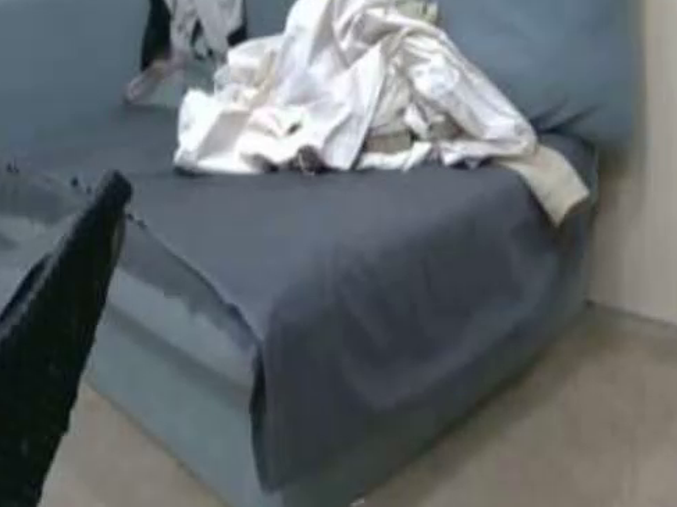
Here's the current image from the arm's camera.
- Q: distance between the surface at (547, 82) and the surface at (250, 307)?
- Approximately 24.8 in
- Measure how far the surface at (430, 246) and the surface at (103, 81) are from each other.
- Approximately 48.0 in
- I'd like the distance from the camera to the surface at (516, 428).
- Approximately 39.1 in
